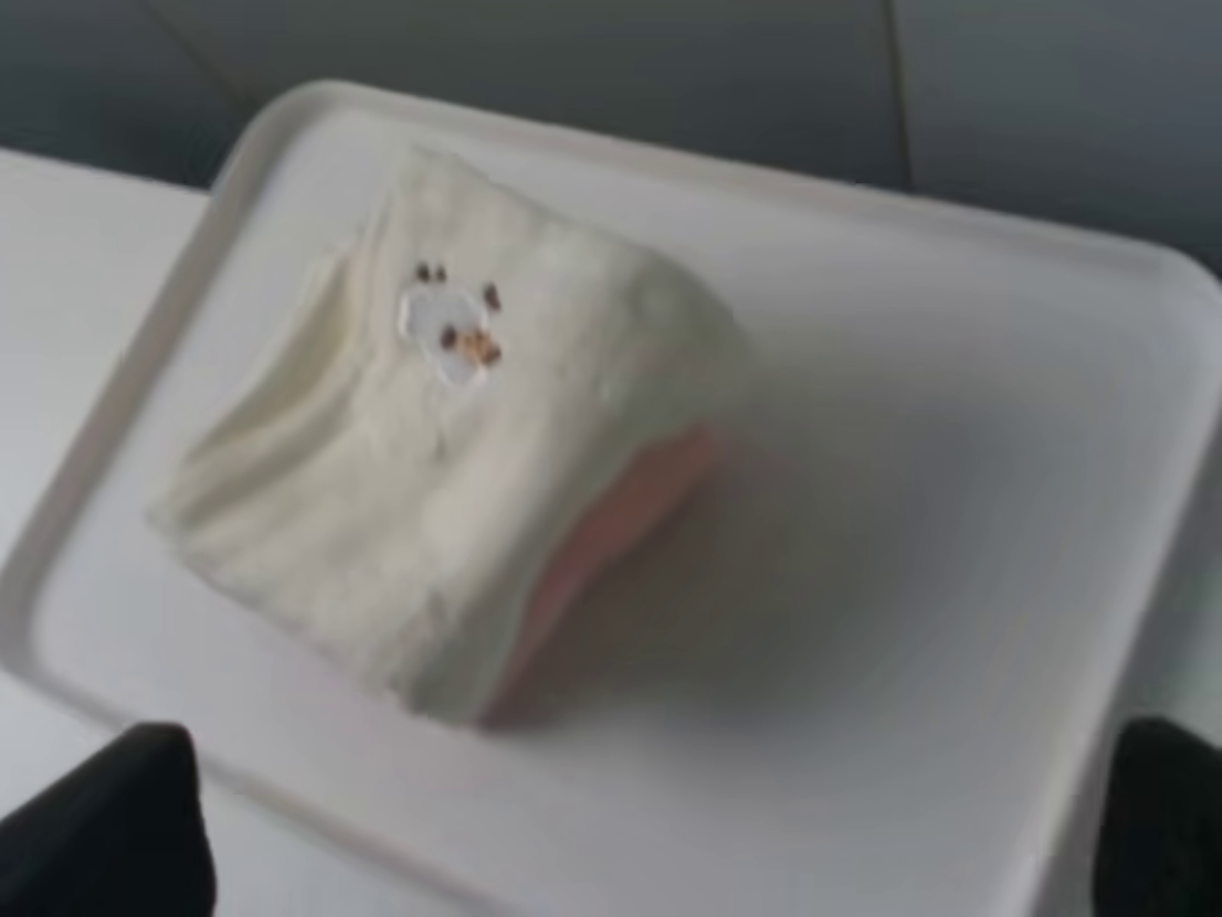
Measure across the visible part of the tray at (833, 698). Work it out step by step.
Actual size: about 37.4 cm
Opposite edges: (85, 429), (1137, 639)
Apparent size = sqrt((1137 - 85)^2 + (639 - 429)^2) = 1073 px
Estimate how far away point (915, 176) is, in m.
0.490
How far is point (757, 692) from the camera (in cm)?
35.4
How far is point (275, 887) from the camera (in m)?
0.376
